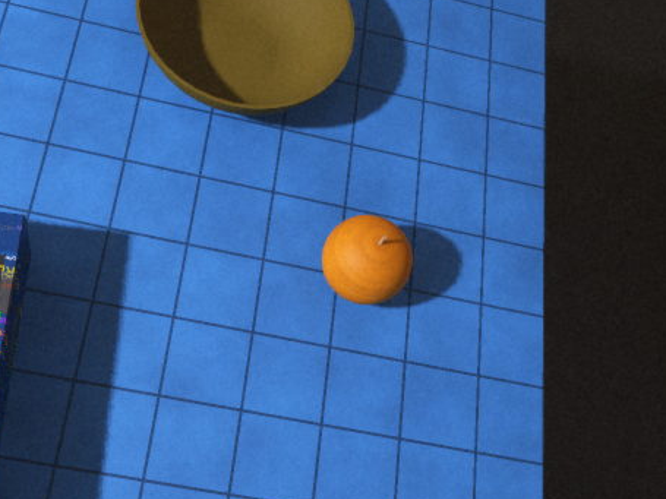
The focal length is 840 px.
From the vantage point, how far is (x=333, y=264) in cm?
57.8

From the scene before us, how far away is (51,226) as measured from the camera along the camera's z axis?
1.891ft

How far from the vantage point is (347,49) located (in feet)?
2.101

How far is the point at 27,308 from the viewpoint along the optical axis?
1.802 ft

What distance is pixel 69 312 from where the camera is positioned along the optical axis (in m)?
0.556

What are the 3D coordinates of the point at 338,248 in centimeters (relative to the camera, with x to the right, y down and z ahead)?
(0.4, -0.1, 57.6)

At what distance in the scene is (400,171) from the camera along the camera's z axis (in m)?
0.671

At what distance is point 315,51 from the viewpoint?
673 mm

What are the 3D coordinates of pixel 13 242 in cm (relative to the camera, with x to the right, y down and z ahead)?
(-19.3, -0.5, 49.8)

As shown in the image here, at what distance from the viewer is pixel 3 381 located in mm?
495

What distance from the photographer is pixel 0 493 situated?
1.642 ft
